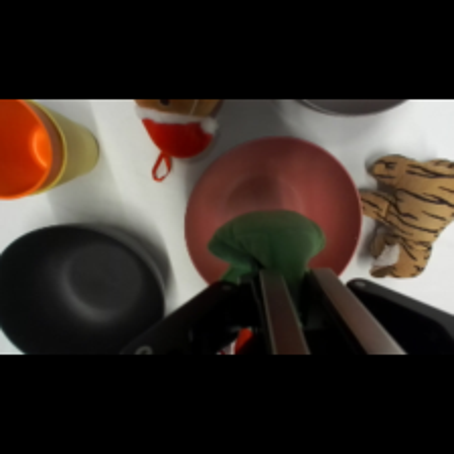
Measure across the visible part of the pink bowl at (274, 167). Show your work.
Physical size ≈ 16.7 cm
Edge pixels: (187, 214), (357, 200)
Apparent size = √((357 - 187)² + (214 - 200)²) = 171 px
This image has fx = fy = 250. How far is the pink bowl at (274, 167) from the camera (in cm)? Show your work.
Distance from the camera = focal length × physical size / apparent size = 250 × 16.7 / 171 = 24.4 cm
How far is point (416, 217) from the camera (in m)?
0.242
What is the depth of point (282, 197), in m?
0.290
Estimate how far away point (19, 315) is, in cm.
27.1
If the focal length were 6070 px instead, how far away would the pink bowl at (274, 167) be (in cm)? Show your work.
Distance from the camera = focal length × physical size / apparent size = 6070 × 16.7 / 171 = 592.8 cm
